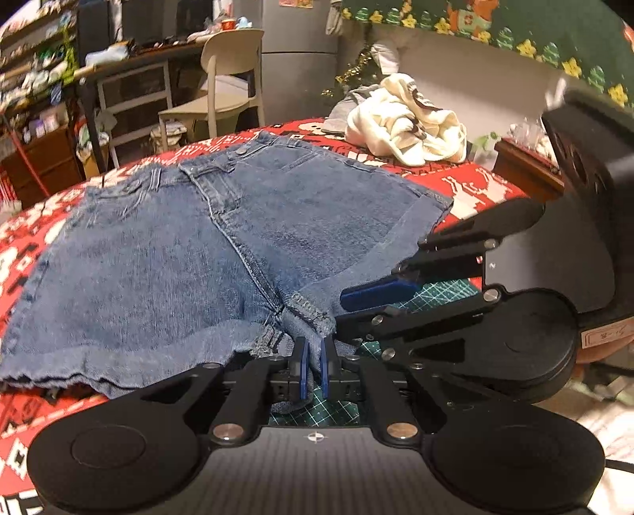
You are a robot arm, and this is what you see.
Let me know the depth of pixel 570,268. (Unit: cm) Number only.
9.0
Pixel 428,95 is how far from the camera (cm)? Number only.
120.3
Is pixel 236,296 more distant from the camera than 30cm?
no
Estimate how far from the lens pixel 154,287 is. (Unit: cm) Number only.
22.2
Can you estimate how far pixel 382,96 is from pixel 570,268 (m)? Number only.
0.487
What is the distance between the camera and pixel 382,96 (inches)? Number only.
17.8
